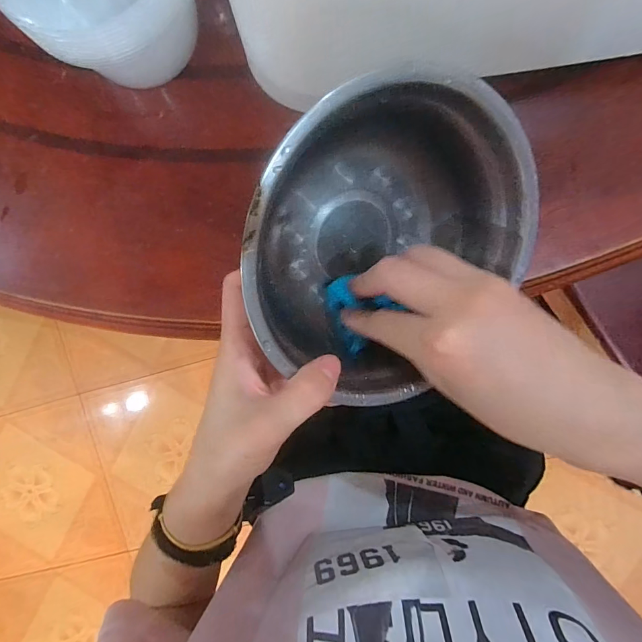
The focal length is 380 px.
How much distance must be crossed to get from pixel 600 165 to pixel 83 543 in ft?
4.63

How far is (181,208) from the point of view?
27.8 cm

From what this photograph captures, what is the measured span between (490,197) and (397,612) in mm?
249

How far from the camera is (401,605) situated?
0.24 meters

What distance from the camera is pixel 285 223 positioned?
0.22m

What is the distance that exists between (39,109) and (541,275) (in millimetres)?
394

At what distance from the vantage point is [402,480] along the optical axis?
384 millimetres

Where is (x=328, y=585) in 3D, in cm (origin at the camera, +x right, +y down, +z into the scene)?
(0.2, 17.1, 25.3)

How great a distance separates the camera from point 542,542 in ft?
1.05

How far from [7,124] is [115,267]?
141 millimetres

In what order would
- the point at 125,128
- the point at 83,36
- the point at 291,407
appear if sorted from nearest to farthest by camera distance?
the point at 291,407, the point at 83,36, the point at 125,128

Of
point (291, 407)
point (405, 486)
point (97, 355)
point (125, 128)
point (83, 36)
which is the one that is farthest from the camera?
point (97, 355)

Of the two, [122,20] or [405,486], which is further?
[405,486]

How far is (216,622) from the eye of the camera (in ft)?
0.83

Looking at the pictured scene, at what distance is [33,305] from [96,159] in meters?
0.13

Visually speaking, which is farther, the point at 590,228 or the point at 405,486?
the point at 405,486

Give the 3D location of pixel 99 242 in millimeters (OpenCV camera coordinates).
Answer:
(-176, -62, 281)

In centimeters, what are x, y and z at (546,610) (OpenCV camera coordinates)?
(12.1, 15.9, 22.8)

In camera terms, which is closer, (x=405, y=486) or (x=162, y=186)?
(x=162, y=186)

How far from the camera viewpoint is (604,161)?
0.29 m

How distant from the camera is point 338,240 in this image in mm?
239

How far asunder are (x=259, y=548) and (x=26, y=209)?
13.28 inches

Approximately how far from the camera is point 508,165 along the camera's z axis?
0.690 ft
